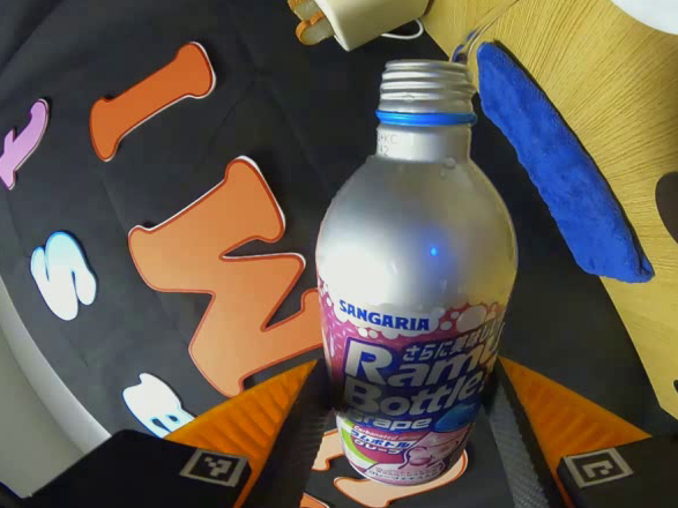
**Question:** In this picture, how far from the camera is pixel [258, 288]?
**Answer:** 55 cm

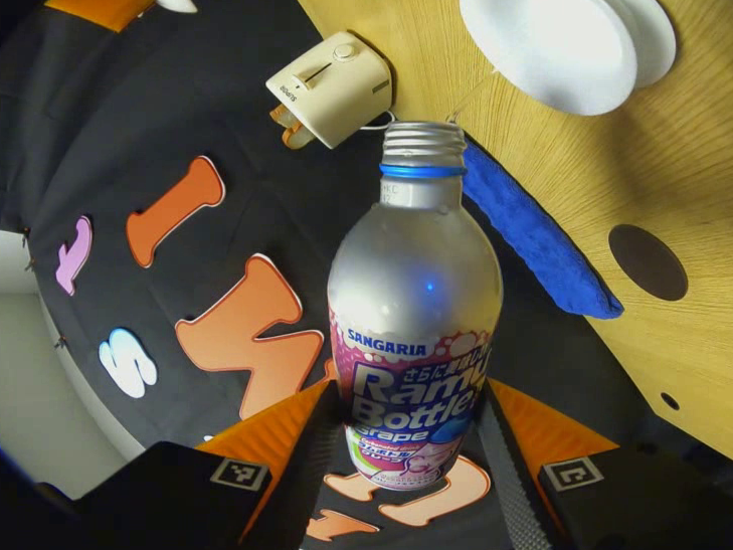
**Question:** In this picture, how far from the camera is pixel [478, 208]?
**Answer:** 52 cm

